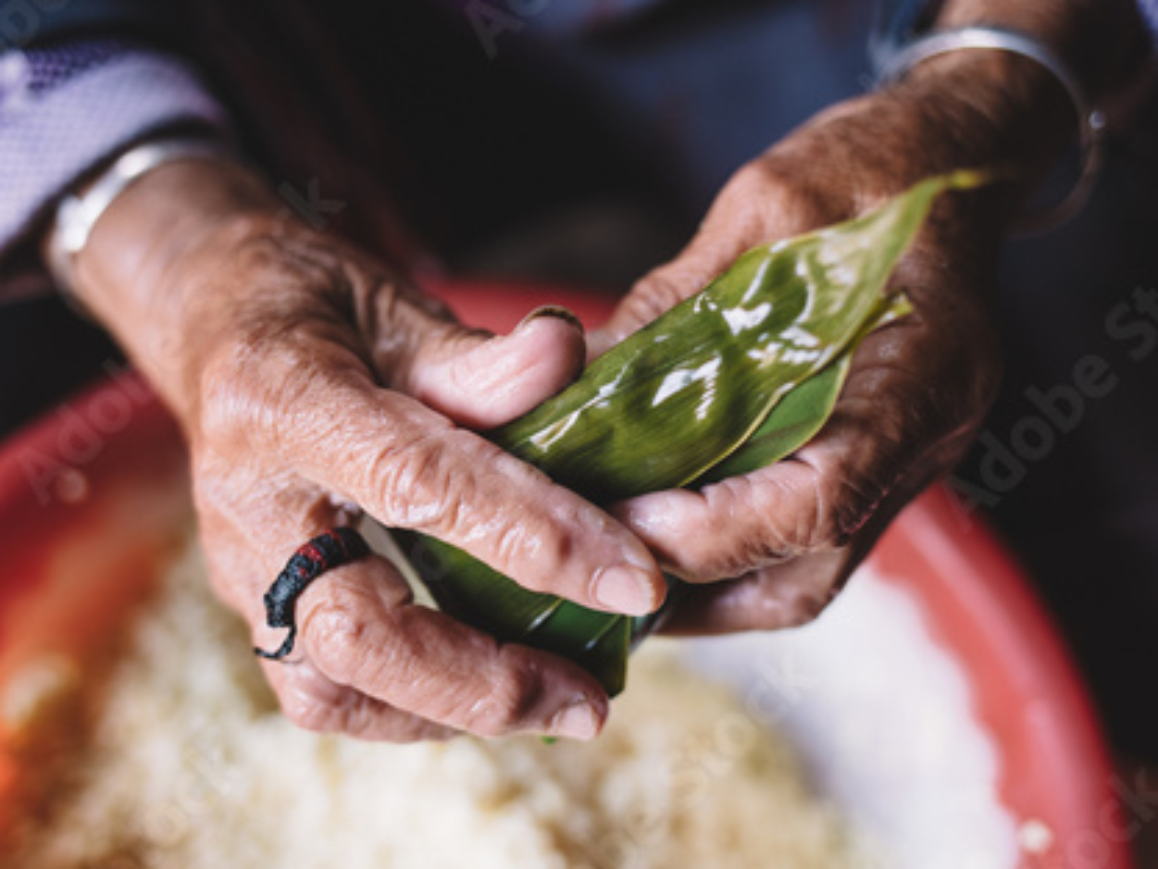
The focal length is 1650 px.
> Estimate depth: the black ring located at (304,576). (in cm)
Seen from the camera, the black ring located at (304,576) lies at a depth of 36.7 cm.
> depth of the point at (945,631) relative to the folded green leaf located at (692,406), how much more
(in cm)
Relative to the folded green leaf located at (692,406), the point at (945,631) is further back by 13.7 cm.
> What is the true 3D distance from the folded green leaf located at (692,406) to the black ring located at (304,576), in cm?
The folded green leaf located at (692,406) and the black ring located at (304,576) sit about 9.5 cm from each other.
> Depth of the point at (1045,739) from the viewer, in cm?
Seen from the camera, the point at (1045,739) lies at a depth of 44.8 cm.
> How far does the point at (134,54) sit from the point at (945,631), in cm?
Taking depth into account, the point at (945,631) and the point at (134,54) are 29.3 cm apart.
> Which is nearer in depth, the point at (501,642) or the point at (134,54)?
From the camera's viewpoint, the closer of the point at (501,642) and the point at (134,54) is the point at (501,642).
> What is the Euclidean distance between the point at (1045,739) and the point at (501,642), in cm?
The point at (501,642) lies at a distance from the point at (1045,739) of about 16.6 cm.
